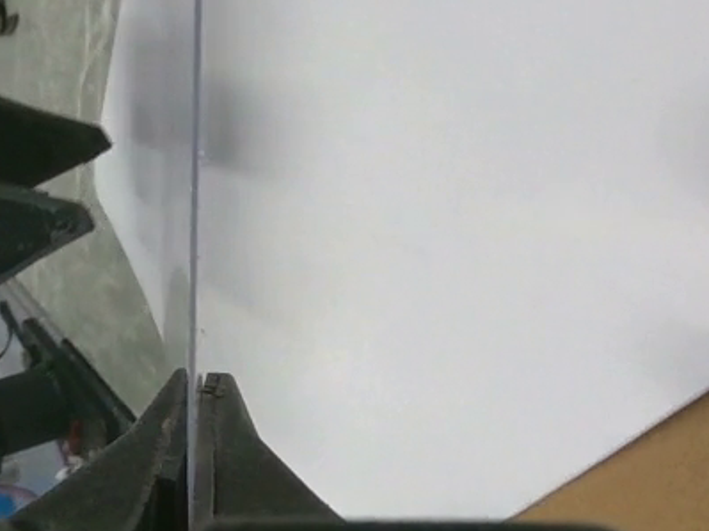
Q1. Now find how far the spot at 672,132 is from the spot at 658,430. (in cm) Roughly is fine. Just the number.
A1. 7

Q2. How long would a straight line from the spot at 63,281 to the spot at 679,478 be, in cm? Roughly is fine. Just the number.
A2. 50

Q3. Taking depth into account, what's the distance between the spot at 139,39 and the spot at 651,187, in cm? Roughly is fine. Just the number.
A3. 28

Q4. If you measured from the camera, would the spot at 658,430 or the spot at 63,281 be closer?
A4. spot at 658,430

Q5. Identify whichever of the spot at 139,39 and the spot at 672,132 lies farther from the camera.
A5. spot at 139,39

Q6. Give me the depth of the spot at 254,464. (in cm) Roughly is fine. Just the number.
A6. 9

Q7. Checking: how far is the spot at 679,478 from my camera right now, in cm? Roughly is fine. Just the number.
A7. 20

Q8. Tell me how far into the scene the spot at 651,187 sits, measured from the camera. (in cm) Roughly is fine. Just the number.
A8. 19

